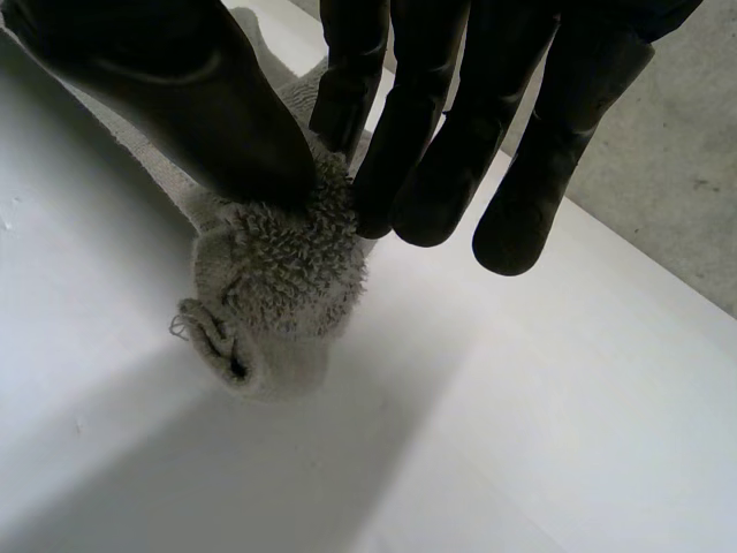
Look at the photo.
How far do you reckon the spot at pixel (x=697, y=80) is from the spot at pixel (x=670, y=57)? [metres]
0.041
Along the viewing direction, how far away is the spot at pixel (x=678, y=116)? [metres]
0.547
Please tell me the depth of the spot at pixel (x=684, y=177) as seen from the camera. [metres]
0.564
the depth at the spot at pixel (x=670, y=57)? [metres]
0.533
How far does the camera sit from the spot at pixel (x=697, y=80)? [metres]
0.527
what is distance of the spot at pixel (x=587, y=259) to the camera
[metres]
0.515
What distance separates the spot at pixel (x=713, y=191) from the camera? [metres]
0.553
